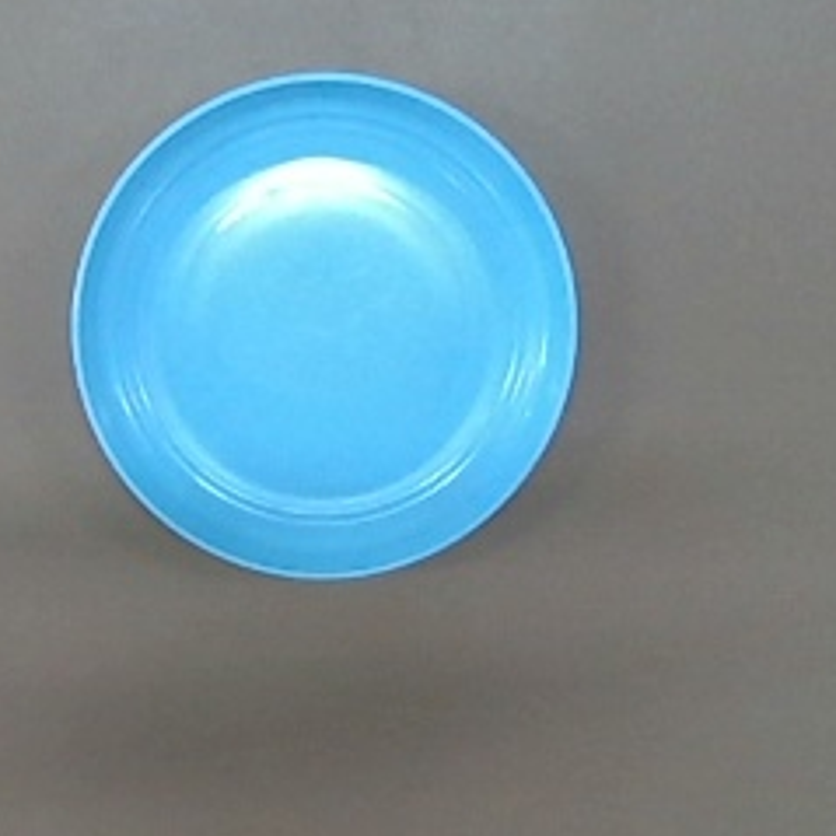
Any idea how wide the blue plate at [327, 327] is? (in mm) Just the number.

196

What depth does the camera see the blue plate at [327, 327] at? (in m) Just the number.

0.547

